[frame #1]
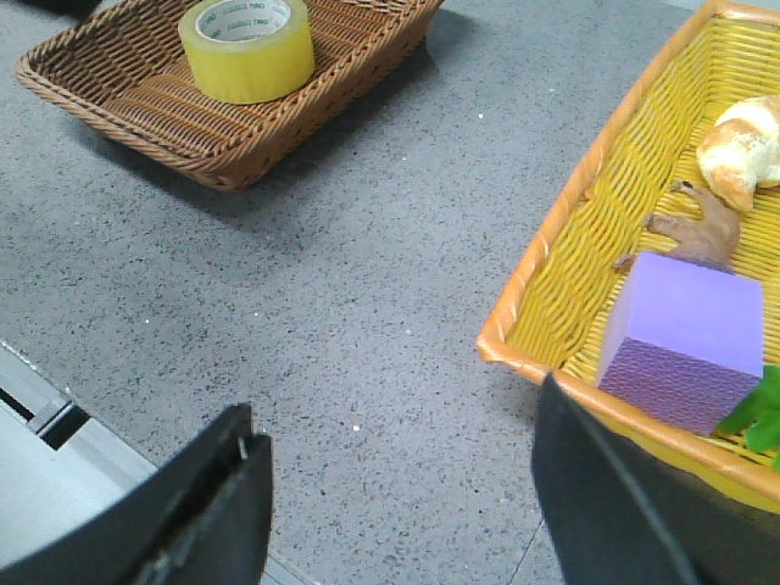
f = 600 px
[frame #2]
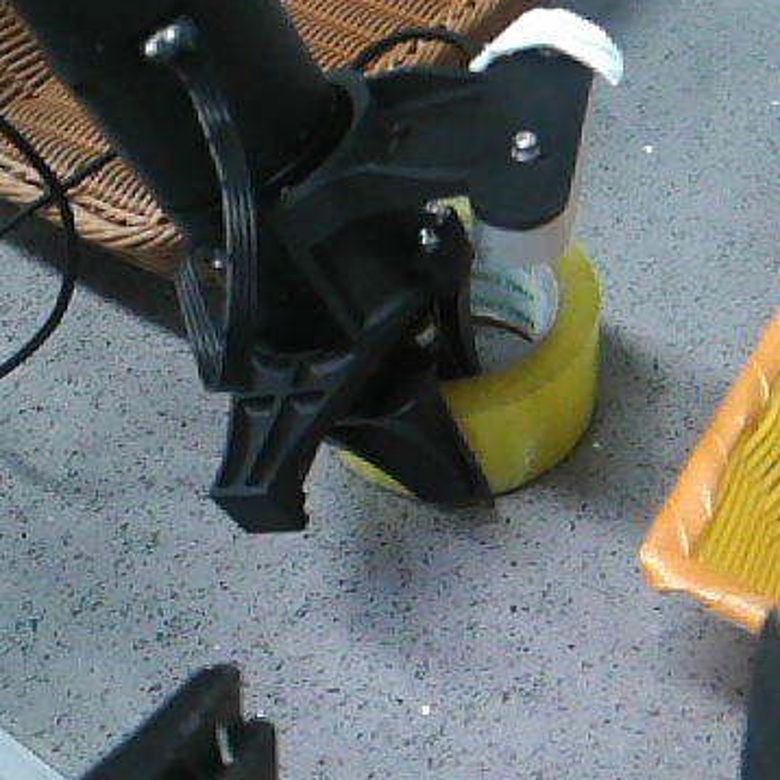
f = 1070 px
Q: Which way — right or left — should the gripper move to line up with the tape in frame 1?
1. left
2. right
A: 1
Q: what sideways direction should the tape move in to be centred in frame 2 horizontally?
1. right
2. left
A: 2
